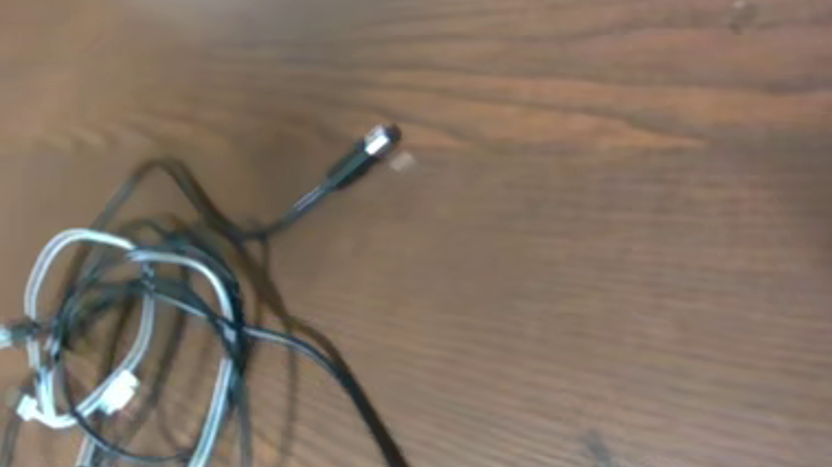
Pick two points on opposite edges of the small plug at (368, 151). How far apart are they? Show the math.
Physical span ≈ 4.7 cm
Opposite edges: (330, 188), (395, 127)
Span in pixels = √((395 - 330)² + (188 - 127)²) = 89 px
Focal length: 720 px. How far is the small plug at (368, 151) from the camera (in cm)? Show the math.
Distance = focal length · physical span / span in pixels = 720 · 4.7 / 89 = 38.0 cm
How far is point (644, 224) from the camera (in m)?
0.26
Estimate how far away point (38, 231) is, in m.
0.60
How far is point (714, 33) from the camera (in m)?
0.27
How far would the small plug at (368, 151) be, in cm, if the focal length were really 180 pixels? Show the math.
Distance = focal length · physical span / span in pixels = 180 · 4.7 / 89 = 9.5 cm
